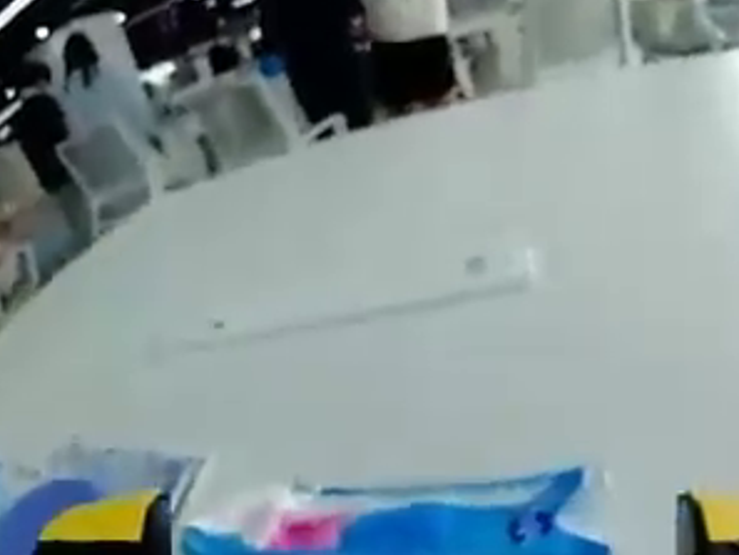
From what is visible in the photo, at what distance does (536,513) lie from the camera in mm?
148

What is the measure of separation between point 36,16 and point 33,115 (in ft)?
8.011

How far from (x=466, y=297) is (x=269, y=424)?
135mm

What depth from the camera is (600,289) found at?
267 millimetres

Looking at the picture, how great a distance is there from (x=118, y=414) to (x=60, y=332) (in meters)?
0.271

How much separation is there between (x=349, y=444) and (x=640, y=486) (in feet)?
0.424

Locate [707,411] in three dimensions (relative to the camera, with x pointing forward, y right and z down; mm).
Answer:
(171, 131, 54)

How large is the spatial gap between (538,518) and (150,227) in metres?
0.806

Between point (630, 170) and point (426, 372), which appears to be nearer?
point (426, 372)

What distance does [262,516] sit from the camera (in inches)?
8.30

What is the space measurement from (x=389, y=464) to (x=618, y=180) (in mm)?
295

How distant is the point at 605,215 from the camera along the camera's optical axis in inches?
13.29

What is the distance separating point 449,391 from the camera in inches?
9.57

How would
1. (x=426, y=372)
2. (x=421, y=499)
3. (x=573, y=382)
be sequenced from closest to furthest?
(x=421, y=499), (x=573, y=382), (x=426, y=372)

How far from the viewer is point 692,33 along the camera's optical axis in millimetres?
2125

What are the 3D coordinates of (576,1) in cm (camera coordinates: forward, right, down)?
(162.5, 72.9, -101.0)

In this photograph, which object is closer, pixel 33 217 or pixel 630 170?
pixel 630 170

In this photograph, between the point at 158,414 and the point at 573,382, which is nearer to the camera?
the point at 573,382

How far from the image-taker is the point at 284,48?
2.288 meters

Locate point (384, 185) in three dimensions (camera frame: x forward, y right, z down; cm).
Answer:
(55.8, 1.5, -9.8)

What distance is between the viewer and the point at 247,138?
2.298 m

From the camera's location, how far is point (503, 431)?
20.8 cm

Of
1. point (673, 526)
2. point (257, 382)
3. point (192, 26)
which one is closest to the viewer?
point (673, 526)
